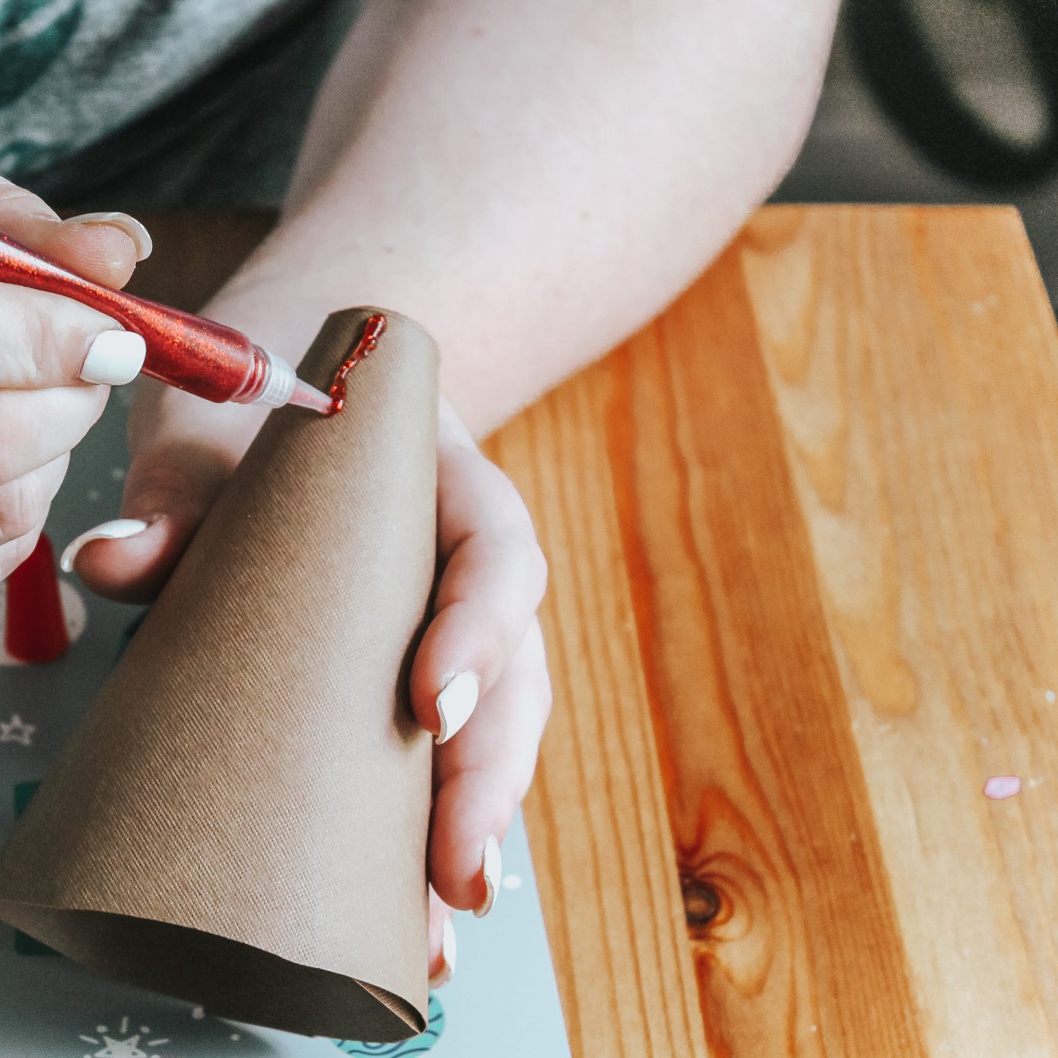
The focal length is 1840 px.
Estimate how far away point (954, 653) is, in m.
0.52
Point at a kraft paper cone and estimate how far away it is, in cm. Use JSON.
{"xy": [267, 733], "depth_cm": 40.3}
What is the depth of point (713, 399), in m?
0.58
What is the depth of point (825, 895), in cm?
46.8
